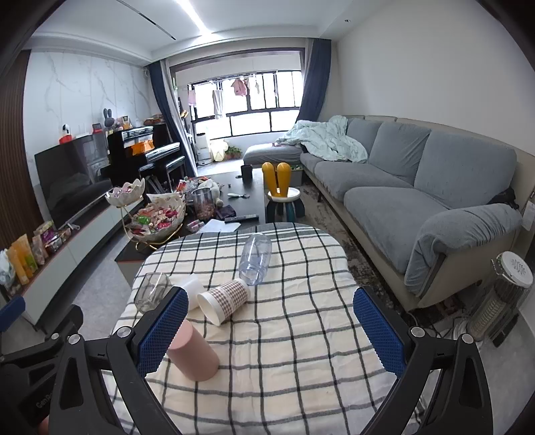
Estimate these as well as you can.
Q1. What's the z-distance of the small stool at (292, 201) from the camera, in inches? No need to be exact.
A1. 61 in

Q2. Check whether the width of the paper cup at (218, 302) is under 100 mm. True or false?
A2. True

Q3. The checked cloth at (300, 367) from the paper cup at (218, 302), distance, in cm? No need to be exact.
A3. 18 cm

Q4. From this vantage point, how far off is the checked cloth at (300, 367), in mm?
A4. 277 mm

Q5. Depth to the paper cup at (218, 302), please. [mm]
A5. 344 mm

